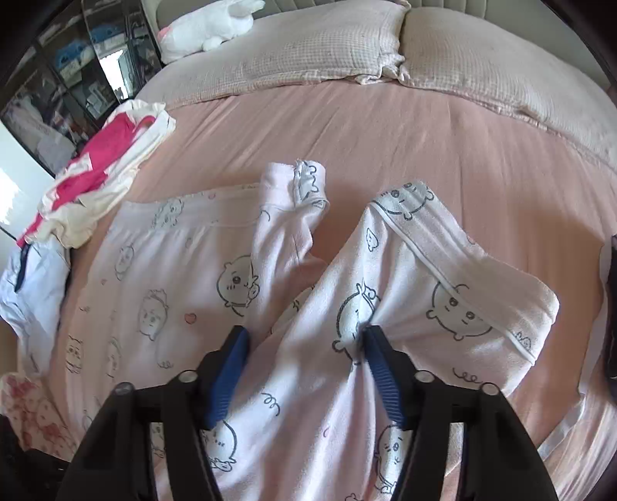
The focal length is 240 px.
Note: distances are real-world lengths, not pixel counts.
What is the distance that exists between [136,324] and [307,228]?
16.0cm

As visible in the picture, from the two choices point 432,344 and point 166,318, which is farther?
point 166,318

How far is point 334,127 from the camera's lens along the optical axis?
0.194 metres

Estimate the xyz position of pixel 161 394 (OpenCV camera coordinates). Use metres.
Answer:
(-0.052, 0.045, 0.064)

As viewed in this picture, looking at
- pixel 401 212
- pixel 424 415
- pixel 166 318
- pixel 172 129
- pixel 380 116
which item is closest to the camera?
pixel 424 415

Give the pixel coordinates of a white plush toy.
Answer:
(208, 26)

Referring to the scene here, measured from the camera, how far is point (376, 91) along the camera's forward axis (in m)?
0.211

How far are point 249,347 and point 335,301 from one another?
4.9cm

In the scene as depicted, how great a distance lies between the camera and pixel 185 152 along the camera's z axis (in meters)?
0.249

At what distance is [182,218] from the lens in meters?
0.185

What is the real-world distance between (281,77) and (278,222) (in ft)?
0.853

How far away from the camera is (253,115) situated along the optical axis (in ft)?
0.791

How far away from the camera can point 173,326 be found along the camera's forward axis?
0.144 meters

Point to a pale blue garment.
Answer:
(35, 285)

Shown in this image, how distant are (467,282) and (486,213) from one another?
71 millimetres

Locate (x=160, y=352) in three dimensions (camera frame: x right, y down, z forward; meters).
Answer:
(-0.106, 0.062, 0.140)

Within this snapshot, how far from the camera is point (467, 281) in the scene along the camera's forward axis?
0.346ft

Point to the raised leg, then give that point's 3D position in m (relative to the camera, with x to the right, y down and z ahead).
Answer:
[309,347], at (0.000, 0.036, 0.102)

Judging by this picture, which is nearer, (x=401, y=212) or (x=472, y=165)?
(x=401, y=212)

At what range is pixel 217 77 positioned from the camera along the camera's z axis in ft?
0.936
